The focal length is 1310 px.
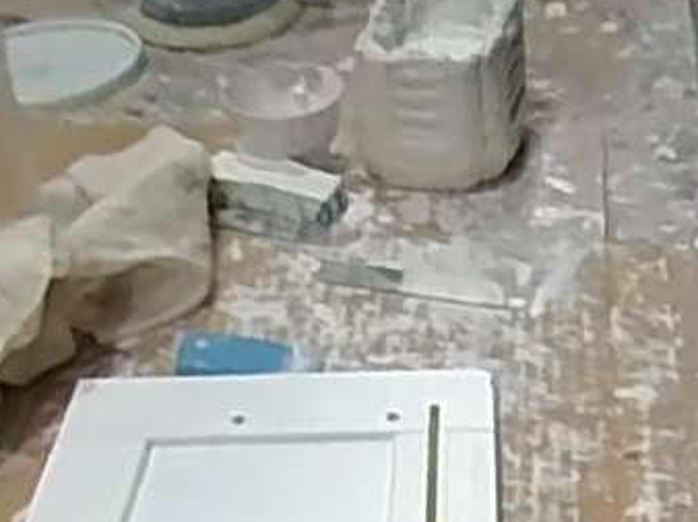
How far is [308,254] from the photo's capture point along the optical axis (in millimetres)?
664

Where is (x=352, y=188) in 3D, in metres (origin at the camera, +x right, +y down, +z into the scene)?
(0.002, -0.040, 0.732)

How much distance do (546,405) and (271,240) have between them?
19.1 centimetres

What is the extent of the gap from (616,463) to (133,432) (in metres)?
0.20

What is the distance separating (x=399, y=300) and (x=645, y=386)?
127mm

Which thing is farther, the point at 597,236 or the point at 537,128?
the point at 537,128

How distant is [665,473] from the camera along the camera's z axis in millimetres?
516

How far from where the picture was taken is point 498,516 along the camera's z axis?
50.0 cm

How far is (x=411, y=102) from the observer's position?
0.67 m

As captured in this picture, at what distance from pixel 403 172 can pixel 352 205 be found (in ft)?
0.11

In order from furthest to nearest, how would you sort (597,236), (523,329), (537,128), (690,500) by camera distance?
(537,128) > (597,236) > (523,329) > (690,500)

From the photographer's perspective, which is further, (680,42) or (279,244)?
(680,42)

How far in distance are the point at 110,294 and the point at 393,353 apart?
136 millimetres

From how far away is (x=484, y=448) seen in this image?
1.710 ft

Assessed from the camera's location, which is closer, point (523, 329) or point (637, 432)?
point (637, 432)

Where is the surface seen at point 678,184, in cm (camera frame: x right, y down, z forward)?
(17.8, -4.1, 69.6)

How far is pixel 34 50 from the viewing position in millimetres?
912

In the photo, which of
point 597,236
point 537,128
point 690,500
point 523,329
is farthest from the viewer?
point 537,128

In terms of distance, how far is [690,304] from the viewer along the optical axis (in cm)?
60.2

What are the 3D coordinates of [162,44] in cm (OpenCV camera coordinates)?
(-12.6, -14.8, 90.8)

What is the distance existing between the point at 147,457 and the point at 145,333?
0.10 meters

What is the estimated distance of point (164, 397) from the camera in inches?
22.08

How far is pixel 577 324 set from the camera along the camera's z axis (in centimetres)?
59.6
